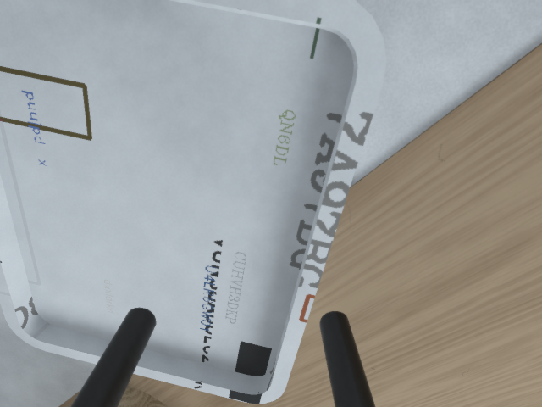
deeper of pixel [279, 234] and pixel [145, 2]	pixel [279, 234]
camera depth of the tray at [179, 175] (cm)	11.7
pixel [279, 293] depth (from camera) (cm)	13.6
